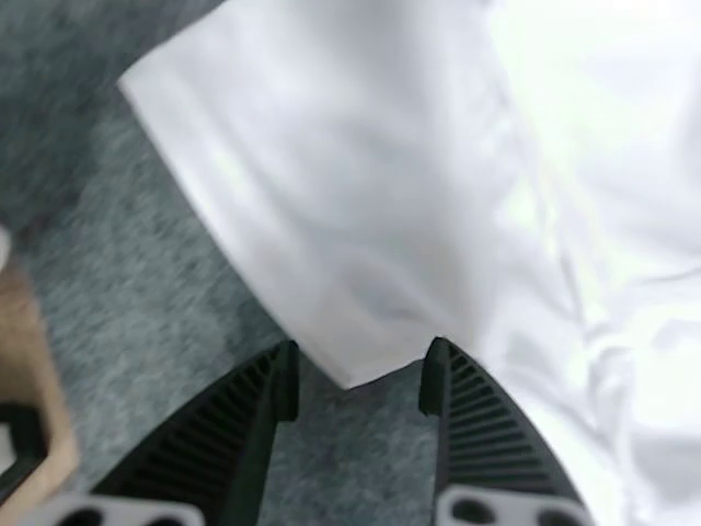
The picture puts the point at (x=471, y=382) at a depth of 0.108 metres.
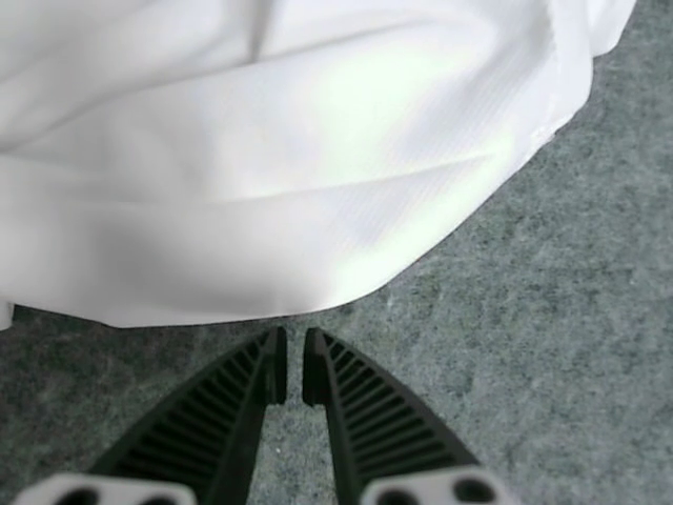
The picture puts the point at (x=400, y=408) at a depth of 0.095 metres.
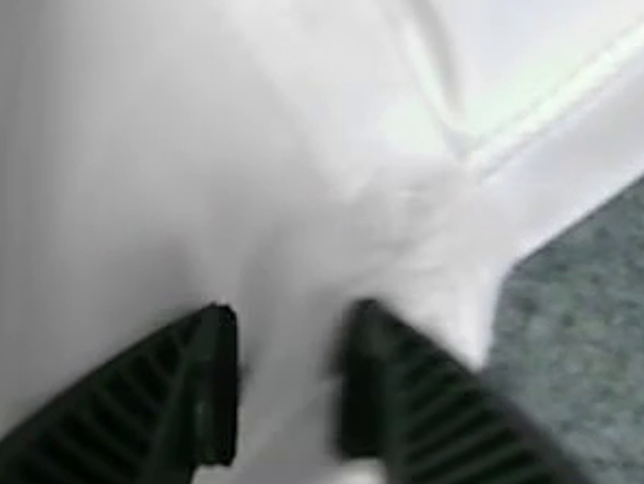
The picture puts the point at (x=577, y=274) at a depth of 0.150 metres.
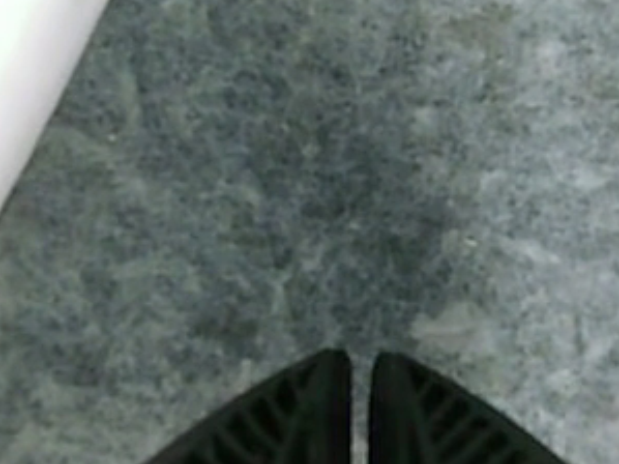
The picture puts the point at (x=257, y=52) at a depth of 0.143 metres.
